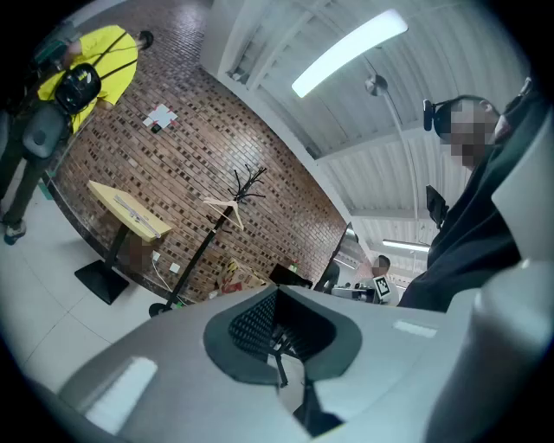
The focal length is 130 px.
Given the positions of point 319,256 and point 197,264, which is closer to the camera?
point 197,264

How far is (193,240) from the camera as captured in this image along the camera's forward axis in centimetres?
123.2

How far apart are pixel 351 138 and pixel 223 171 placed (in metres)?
1.793

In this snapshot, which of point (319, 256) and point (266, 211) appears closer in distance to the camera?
point (266, 211)

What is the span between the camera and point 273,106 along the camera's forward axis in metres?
1.587

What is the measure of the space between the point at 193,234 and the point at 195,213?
218 millimetres

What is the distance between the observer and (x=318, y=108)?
4.652ft

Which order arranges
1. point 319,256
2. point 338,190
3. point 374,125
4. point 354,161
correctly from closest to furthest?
1. point 374,125
2. point 354,161
3. point 319,256
4. point 338,190

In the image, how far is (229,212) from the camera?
1148 mm

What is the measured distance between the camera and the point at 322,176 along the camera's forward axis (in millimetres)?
2165

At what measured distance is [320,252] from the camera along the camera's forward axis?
7.332ft

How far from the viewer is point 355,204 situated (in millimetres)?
2680

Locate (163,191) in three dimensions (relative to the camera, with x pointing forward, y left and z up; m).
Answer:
(1.050, 1.125, 0.292)

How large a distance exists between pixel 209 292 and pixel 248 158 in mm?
1677

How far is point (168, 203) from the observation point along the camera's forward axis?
1086mm

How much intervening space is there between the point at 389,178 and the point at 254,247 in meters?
2.324

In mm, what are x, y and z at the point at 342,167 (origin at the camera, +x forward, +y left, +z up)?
(2079, -1175, 950)

